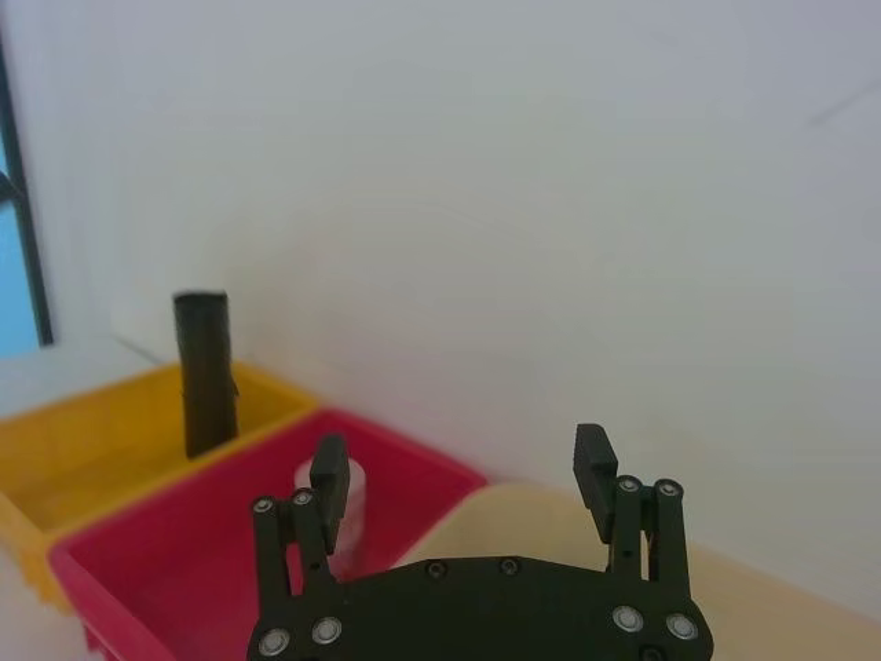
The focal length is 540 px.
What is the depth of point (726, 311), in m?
0.32
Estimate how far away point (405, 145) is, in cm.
40.9
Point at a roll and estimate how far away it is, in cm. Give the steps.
Location: (203, 372)
Edges: (182, 375), (230, 371)
Apparent size = sqrt((230 - 182)^2 + (375 - 371)^2) = 48 px
Actual size: about 3.9 cm
Depth = focal length * actual size / apparent size = 540 * 3.9 / 48 = 43.9 cm
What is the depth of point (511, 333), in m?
0.40
